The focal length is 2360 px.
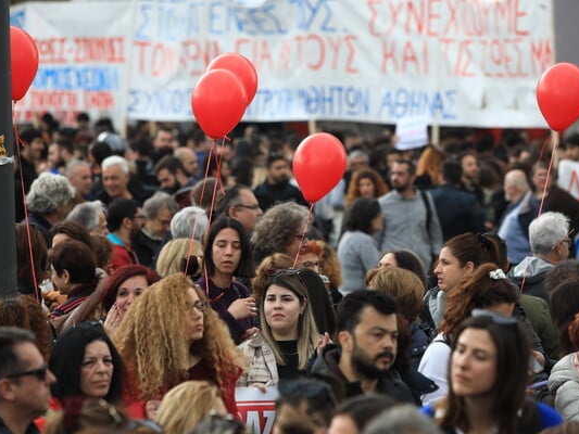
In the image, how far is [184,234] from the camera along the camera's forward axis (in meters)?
15.7

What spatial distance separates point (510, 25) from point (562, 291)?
1205cm

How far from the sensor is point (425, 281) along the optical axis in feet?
48.5

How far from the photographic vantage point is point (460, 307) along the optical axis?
11.0 m

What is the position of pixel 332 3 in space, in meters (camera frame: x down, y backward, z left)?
(-2.32, -25.68, -0.47)

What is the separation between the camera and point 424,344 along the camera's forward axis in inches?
474

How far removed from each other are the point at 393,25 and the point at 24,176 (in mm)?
5039

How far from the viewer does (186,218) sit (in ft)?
51.7

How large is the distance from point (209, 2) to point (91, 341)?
59.0ft

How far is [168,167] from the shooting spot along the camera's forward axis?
2251 centimetres

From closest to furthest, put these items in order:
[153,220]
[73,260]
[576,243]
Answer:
1. [73,260]
2. [153,220]
3. [576,243]

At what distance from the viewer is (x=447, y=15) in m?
24.6

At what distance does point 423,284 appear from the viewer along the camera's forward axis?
13207 millimetres

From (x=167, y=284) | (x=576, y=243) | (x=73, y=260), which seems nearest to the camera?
(x=167, y=284)

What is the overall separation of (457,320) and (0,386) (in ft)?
9.75

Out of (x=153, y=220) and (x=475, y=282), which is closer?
(x=475, y=282)

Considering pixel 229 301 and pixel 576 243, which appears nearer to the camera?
pixel 229 301

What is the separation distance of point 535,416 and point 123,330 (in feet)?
8.19

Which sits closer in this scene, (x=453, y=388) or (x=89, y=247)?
(x=453, y=388)

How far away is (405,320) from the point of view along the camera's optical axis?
1144 cm

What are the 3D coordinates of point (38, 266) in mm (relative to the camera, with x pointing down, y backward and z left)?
(292, -13968, 1483)

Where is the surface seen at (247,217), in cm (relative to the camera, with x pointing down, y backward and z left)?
(0, -1617, 29)

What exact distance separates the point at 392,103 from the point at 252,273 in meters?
11.7
